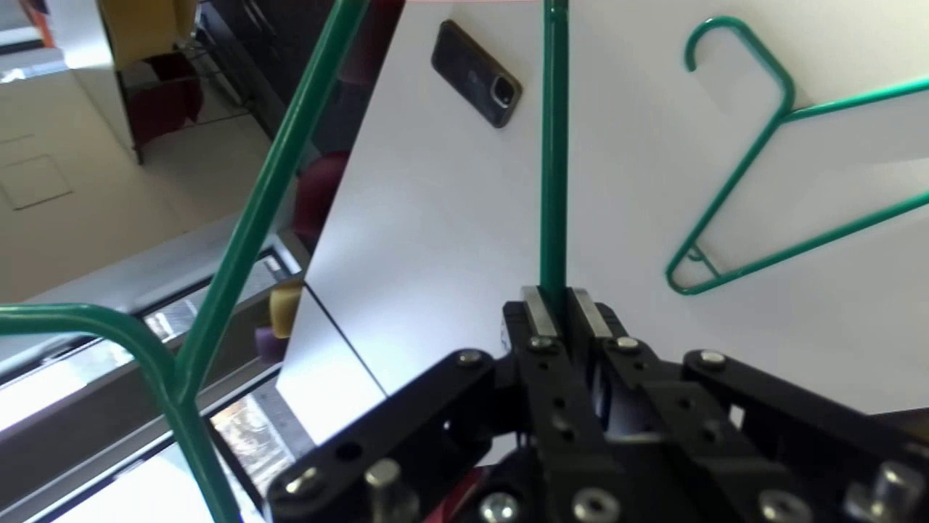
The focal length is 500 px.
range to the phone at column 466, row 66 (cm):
67.7
